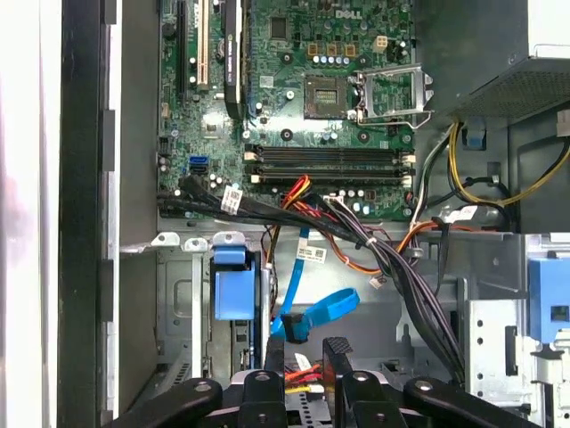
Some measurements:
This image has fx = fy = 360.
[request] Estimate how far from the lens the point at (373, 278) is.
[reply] ~35.4 cm
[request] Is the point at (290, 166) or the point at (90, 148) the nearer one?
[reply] The point at (90, 148)
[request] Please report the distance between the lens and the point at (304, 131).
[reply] ~34.1 cm
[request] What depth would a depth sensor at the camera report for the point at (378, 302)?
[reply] ~35.8 cm
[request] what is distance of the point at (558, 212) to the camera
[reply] ~30.3 cm
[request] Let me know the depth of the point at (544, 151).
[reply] ~32.2 cm
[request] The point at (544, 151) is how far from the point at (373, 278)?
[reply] ~19.6 cm
